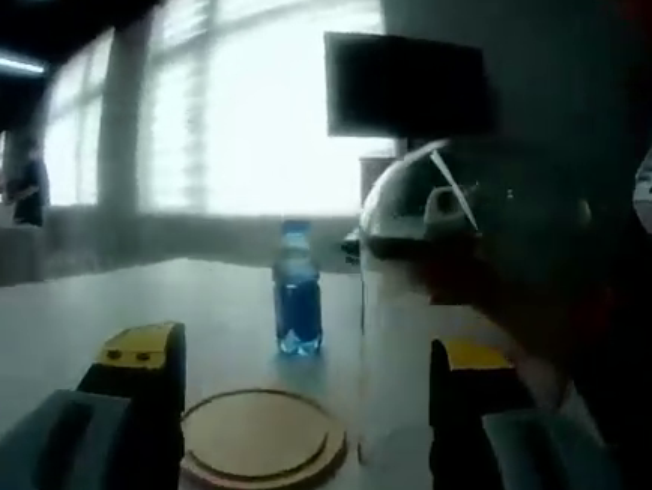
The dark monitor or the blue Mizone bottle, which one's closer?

the blue Mizone bottle

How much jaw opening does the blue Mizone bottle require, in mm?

66 mm

